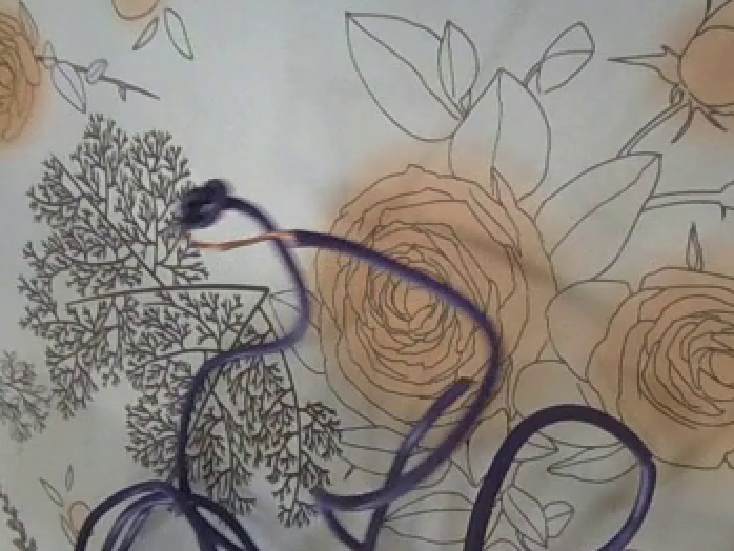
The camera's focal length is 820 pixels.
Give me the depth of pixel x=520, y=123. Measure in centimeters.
Approximately 11.3 centimeters.
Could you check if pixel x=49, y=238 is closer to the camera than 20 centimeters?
Yes.
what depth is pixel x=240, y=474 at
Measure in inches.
Around 5.7 inches.
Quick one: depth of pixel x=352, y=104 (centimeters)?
It's 12.8 centimeters away.
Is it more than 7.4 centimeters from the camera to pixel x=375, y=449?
Yes.
